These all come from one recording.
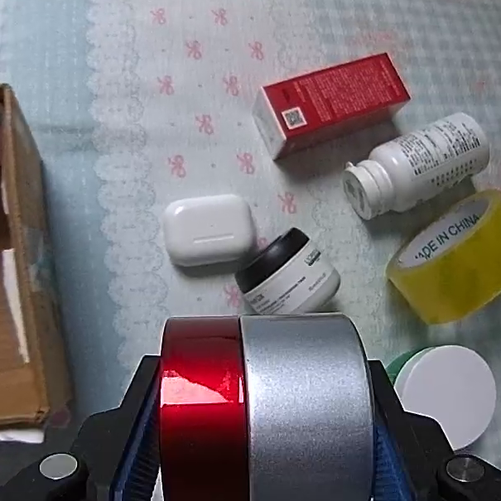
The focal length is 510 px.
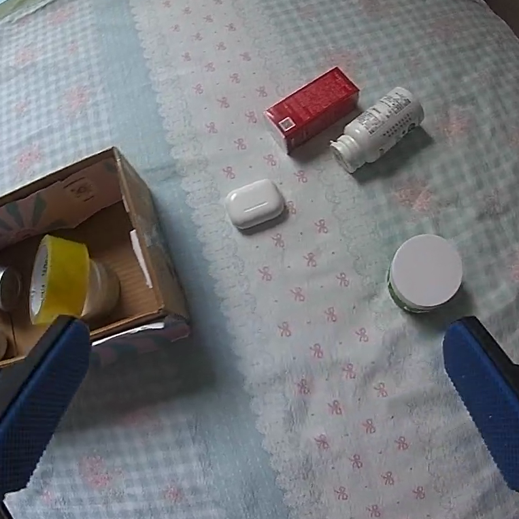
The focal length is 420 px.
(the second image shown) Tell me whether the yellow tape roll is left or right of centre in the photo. Left.
